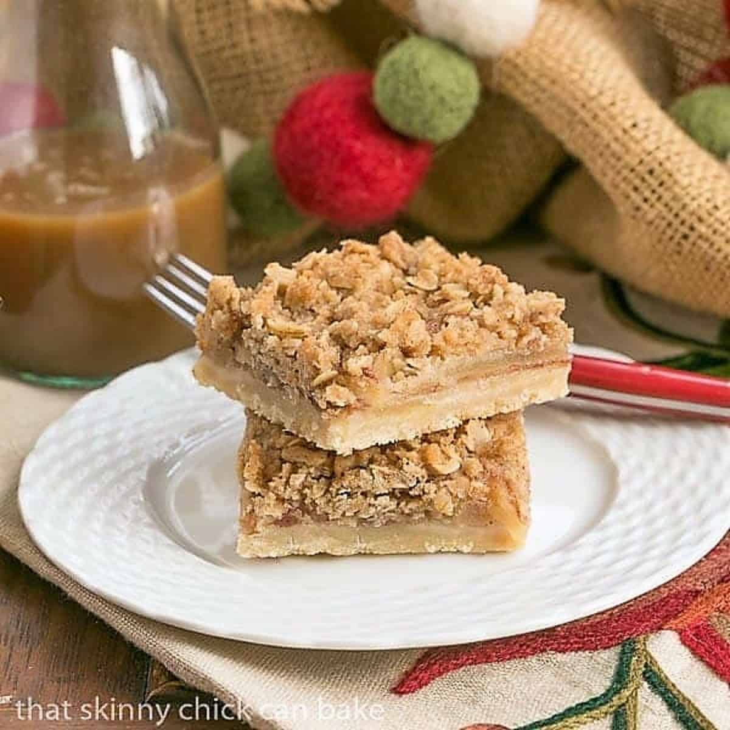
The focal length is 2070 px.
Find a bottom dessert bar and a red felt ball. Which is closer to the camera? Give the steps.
Bottom dessert bar: pixel (384, 492), depth ≈ 46.7 cm
Red felt ball: pixel (345, 154), depth ≈ 55.2 cm
Depths: 46.7 < 55.2
Answer: bottom dessert bar
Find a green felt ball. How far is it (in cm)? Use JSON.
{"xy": [426, 89], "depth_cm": 54.4}
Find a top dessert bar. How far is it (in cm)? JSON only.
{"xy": [382, 343], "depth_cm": 45.8}
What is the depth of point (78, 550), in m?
0.457
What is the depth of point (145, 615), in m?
0.437
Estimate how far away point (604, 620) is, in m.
0.452
